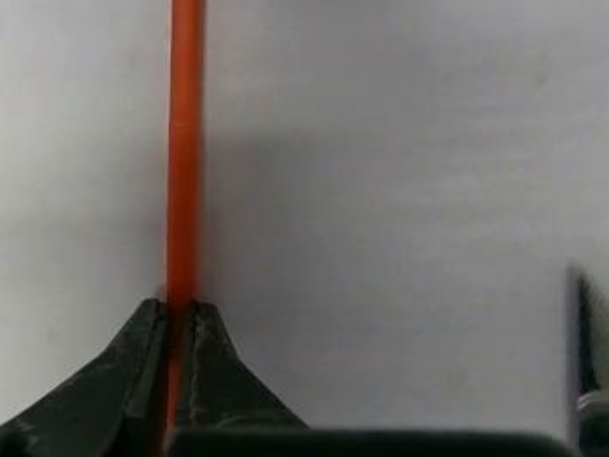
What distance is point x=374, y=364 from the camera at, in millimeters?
about 151 mm
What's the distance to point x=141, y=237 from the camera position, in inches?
about 5.6 in
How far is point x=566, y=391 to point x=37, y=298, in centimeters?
about 11.6 cm
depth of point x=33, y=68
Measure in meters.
about 0.128 m
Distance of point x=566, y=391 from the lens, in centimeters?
about 15.0 cm
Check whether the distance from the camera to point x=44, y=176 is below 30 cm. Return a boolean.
true
